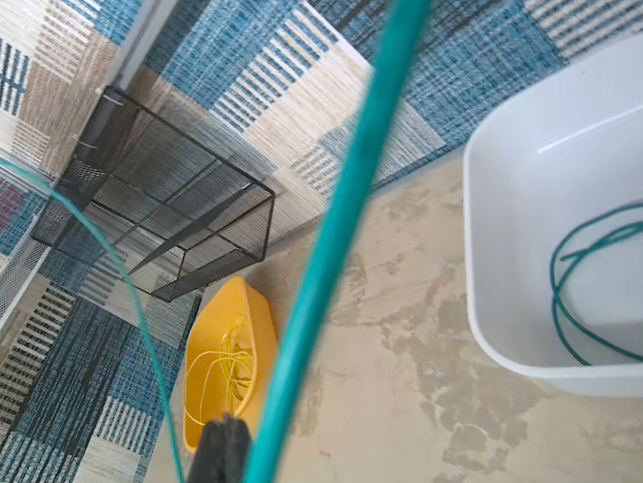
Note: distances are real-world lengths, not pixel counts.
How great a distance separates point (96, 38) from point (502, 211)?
20.74 inches

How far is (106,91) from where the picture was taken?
49.8 cm

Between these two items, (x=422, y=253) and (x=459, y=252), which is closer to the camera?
(x=459, y=252)

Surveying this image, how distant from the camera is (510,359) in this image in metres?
0.31

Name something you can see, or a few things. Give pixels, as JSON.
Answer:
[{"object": "cable", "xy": [358, 159]}]

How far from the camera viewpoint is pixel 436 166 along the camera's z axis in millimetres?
556

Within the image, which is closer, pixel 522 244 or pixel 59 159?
pixel 522 244

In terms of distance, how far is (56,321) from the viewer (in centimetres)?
72.4

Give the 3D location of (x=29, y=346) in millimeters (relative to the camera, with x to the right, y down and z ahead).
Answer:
(-553, 191, 679)

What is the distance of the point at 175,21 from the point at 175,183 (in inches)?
12.23

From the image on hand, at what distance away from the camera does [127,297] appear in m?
0.85

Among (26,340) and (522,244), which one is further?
(26,340)

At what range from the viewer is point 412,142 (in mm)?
586

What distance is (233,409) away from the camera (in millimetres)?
608

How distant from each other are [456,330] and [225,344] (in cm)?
40.9

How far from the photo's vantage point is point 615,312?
0.35 meters

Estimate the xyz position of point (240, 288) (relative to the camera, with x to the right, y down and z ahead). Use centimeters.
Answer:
(-13.9, 7.4, 67.9)

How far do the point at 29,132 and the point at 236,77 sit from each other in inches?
17.30
